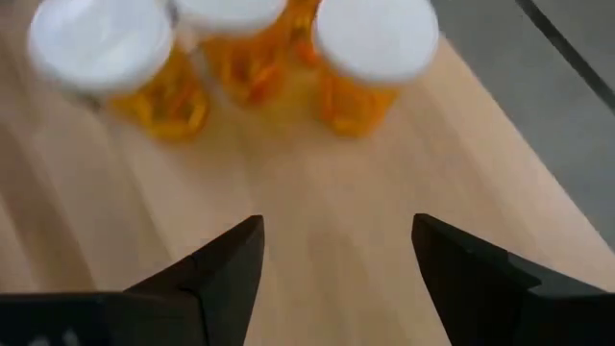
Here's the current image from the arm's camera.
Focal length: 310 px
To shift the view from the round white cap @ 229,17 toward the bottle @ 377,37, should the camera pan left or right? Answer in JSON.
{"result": "right"}

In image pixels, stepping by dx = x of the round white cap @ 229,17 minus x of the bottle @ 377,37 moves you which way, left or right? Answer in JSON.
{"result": "left"}

